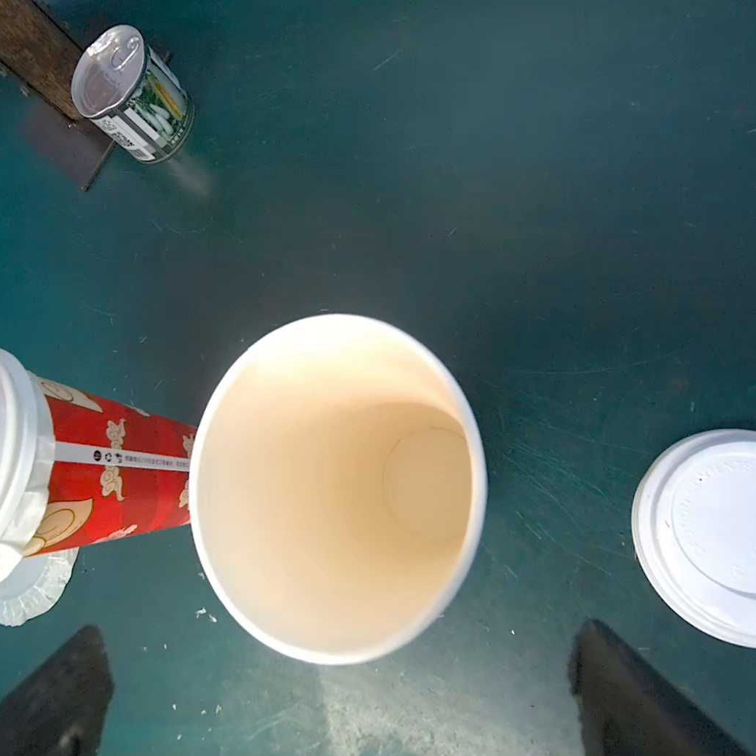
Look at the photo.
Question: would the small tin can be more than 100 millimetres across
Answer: Nope

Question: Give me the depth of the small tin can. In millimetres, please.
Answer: 376 millimetres

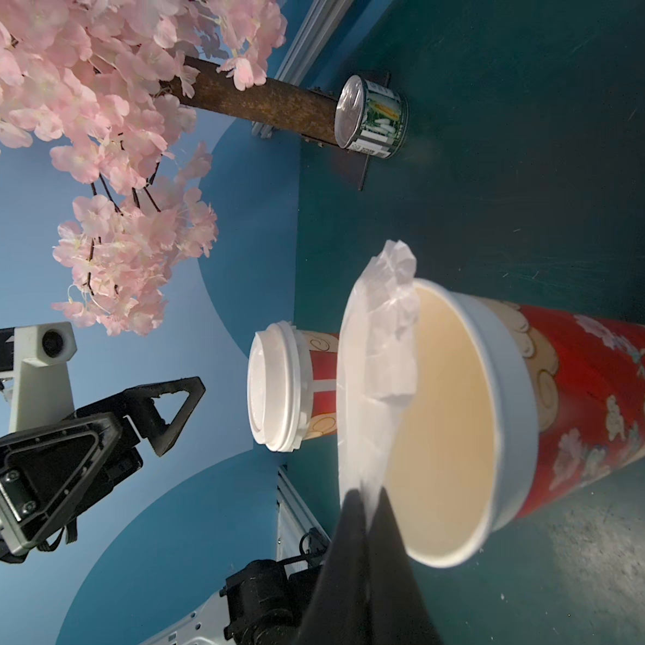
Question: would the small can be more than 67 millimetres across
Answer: Yep

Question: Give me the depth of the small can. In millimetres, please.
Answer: 410 millimetres

